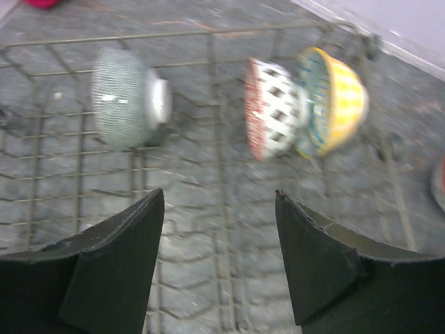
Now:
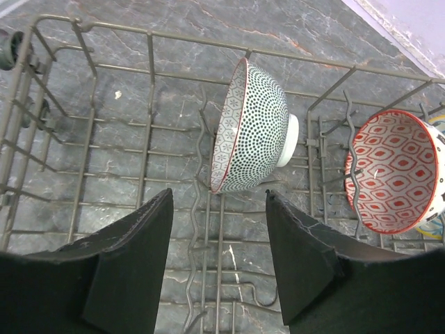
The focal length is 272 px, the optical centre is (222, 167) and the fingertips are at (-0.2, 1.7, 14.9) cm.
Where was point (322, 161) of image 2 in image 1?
[224, 115]
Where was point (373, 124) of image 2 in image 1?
[251, 75]
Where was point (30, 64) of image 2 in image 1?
out of view
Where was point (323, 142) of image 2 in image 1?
[224, 99]
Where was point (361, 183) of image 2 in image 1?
[259, 127]
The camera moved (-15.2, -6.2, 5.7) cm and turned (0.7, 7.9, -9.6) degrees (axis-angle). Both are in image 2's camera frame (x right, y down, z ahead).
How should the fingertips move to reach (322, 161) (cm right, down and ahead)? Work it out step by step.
Match in image 1: (224, 115)
Lens distortion: small
With the camera's turn undone = (224, 115) rotated by (-0.7, -7.9, 9.6) degrees = (195, 116)
Shift in x = 195 − 322 = -127 px
Pixels from centre = 195 − 222 = -27 px
Depth = (focal length × move right − pixels from centre × move ahead) ÷ shift = (272 × (-15.2) − (-27) × 5.7) ÷ (-127) = (-4134.4 − (-153.9)) ÷ (-127) = -3980.5 ÷ (-127) = 31.3 cm
Right of the camera = (x − centre x) × depth ÷ focal length = (322 − 222) × 31.3 ÷ 272 = 11.5 cm
Down from the camera = (y − centre y) × depth ÷ focal length = (161 − 167) × 31.3 ÷ 272 = -0.7 cm
Offset = (right, down, depth) − fingertips = (11.5, -0.7, 31.3) − (-0.2, 1.7, 14.9) = (11.7, -2.4, 16.4) cm
Would closing now pinch that exact spot? no
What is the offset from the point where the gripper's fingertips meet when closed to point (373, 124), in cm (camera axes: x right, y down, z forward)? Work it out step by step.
Match in image 1: (251, 75)
Lens distortion: small
With the camera's turn undone = (251, 75) rotated by (-0.7, -7.9, 9.6) degrees = (228, 82)
Shift in x = 228 − 373 = -145 px
Pixels from centre = 228 − 222 = 6 px
Depth = (focal length × move right − pixels from centre × move ahead) ÷ shift = (272 × (-15.2) − 6 × 5.7) ÷ (-145) = (-4134.4 − 34.2) ÷ (-145) = -4168.6 ÷ (-145) = 28.7 cm
Right of the camera = (x − centre x) × depth ÷ focal length = (373 − 222) × 28.7 ÷ 272 = 15.9 cm
Down from the camera = (y − centre y) × depth ÷ focal length = (124 − 167) × 28.7 ÷ 272 = -4.5 cm
Offset = (right, down, depth) − fingertips = (15.9, -4.5, 28.7) − (-0.2, 1.7, 14.9) = (16.1, -6.2, 13.8) cm
Would closing now pinch that exact spot? no
